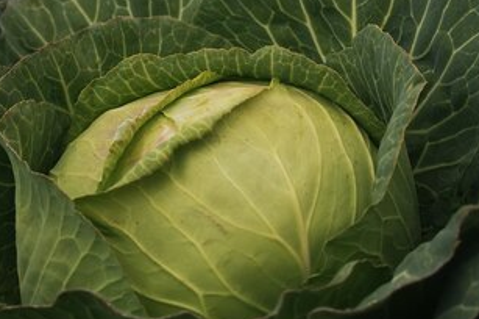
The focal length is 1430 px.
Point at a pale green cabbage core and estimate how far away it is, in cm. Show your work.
Pixel: (220, 191)
Edges: (77, 204), (373, 179)
Apparent span = √((373 - 77)² + (204 - 179)²) = 297 px
Physical span ≈ 16.3 cm
Distance from the camera = focal length × physical span / apparent span = 1430 × 16.3 / 297 = 78.5 cm
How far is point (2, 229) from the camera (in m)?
0.878
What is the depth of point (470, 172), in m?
0.842
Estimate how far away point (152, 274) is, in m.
0.777
